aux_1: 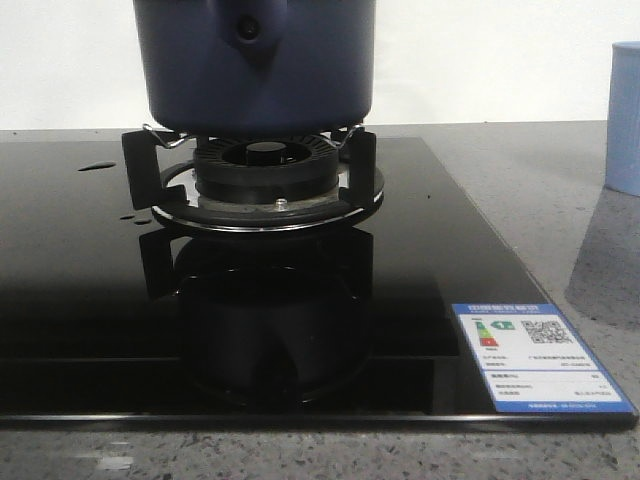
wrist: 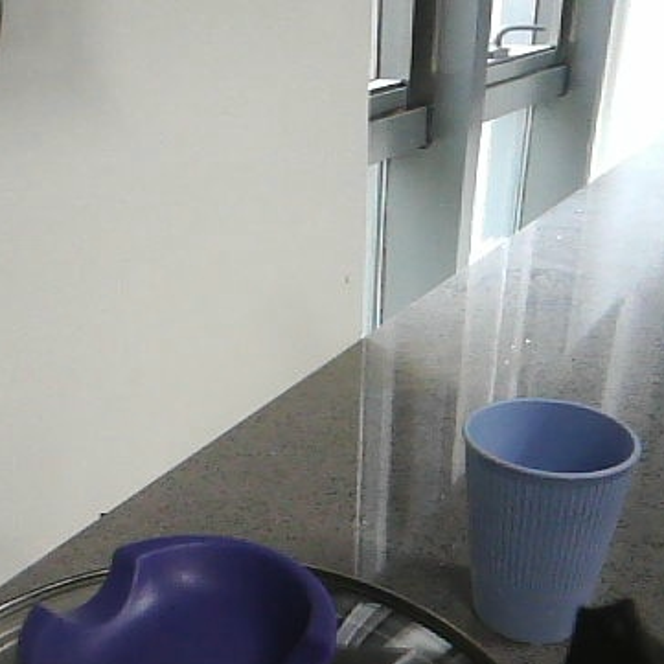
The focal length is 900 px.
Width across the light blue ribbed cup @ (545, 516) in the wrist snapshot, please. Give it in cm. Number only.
7.1
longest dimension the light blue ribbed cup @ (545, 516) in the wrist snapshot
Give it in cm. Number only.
12.6
